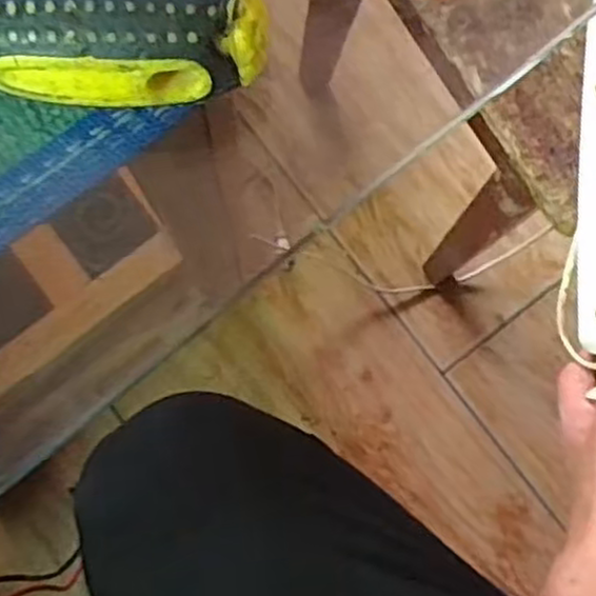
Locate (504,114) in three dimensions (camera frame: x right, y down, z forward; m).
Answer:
(0.128, -0.113, 0.486)

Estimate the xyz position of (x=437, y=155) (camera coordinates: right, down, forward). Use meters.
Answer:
(0.148, -0.151, 0.839)

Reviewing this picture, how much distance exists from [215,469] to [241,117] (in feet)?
1.644

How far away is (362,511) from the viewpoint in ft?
1.352

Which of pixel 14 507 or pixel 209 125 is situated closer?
pixel 14 507

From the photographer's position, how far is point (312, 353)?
2.557 feet

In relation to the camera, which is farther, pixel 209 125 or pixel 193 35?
pixel 209 125

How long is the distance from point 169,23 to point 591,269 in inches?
13.61

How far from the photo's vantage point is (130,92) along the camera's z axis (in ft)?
0.535

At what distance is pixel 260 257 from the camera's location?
0.795m

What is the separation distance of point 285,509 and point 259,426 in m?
0.043

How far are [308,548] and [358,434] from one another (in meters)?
0.373

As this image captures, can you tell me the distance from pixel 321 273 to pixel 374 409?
145 mm

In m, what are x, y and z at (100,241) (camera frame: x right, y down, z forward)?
(-0.195, -0.056, 0.785)

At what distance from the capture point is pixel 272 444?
1.340ft

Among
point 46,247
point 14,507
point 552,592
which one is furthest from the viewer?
point 14,507

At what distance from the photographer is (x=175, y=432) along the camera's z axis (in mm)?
392

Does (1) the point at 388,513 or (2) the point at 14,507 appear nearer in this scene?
(1) the point at 388,513

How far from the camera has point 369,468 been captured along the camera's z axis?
75.9 centimetres

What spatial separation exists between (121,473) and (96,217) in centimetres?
45.0

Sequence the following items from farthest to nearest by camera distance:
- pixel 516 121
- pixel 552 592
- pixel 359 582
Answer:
pixel 516 121
pixel 359 582
pixel 552 592

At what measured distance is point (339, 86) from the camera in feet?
2.735

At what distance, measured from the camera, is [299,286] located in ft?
2.608
